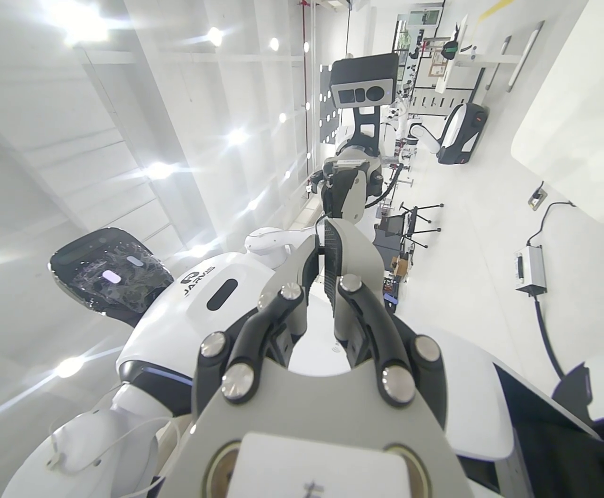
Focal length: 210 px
### Let me know the depth of the spot at 467,88. A rough figure will do.
about 10 feet

### how far apart the spot at 467,88 and the spot at 152,354
A rough figure will do.
about 14 feet

### What distance is there between the spot at 479,252 and the spot at 240,369? A rough figure will do.
about 8 feet

### From the camera, how far is the spot at 315,15? A rough figure will do.
about 20 feet

### The spot at 152,354 vs the spot at 391,281: is the first one nearer the camera? Answer yes or no.
yes

### Is the spot at 479,252 more remote from the camera than the spot at 240,369? Answer yes or no.
yes

